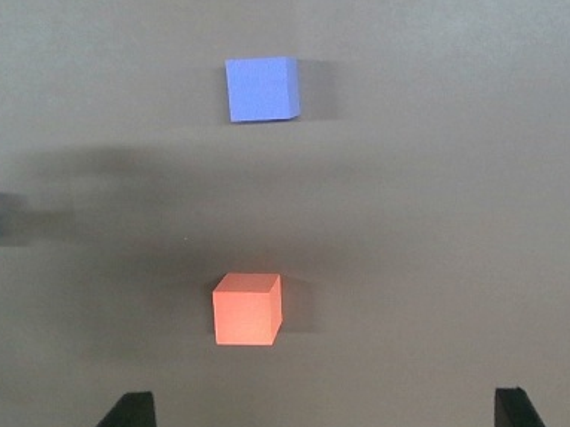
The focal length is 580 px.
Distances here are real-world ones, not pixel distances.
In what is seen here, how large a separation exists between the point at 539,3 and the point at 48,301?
660 millimetres

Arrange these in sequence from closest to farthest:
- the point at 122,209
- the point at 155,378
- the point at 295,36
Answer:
the point at 295,36
the point at 122,209
the point at 155,378

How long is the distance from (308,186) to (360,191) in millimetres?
58

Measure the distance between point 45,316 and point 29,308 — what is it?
0.022 meters

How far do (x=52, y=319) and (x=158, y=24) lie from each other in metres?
0.382

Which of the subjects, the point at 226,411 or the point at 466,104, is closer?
the point at 466,104

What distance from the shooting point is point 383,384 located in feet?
2.255

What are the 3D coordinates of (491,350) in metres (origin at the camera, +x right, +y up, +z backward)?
(0.240, -0.160, -0.650)

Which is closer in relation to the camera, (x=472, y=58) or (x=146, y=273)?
(x=472, y=58)

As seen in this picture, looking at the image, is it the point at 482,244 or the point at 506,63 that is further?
the point at 482,244

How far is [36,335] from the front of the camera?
76.2 cm

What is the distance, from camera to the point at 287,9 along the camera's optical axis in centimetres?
60.1

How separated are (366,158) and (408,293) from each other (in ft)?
0.538

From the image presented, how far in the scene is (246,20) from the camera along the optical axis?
61.2 cm

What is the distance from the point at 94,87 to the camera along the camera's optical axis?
665mm

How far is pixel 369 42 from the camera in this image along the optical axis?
59.2 cm

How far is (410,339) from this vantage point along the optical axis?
666mm

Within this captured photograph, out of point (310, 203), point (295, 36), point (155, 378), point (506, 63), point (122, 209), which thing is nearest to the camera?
point (506, 63)

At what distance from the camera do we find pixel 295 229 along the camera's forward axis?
2.166 ft

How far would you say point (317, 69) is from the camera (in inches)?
24.02

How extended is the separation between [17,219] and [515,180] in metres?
0.579

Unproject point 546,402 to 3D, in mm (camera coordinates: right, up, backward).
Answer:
(309, -224, -652)

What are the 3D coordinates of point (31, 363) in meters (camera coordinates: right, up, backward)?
(-0.313, -0.187, -0.774)
